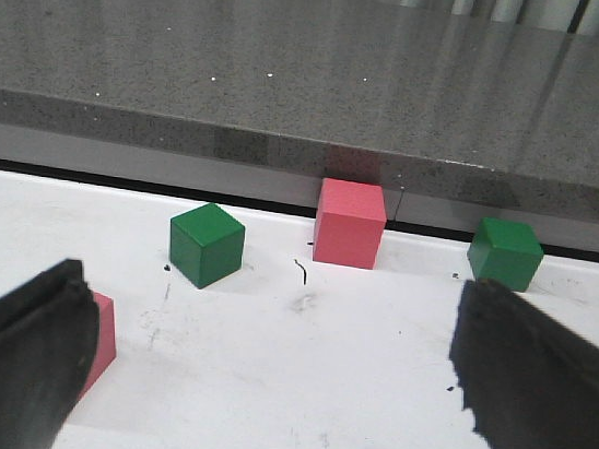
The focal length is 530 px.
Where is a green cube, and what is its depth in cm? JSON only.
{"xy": [207, 244], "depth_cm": 44.5}
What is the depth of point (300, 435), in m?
0.37
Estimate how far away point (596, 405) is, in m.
0.07
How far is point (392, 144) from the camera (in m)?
0.54
